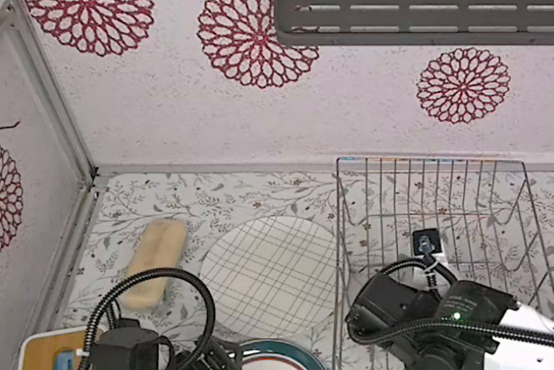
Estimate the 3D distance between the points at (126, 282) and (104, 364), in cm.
7.9
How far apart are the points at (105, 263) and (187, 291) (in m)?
0.16
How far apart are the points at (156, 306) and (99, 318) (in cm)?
41.1
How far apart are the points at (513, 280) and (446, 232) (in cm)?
15.0
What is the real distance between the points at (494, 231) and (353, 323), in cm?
56.0
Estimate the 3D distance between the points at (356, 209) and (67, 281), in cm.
52.4
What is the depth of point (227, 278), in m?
1.07
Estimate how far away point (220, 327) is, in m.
1.00
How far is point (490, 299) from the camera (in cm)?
55.5
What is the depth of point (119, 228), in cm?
115.0
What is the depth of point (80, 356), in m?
0.59
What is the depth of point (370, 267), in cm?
107.0
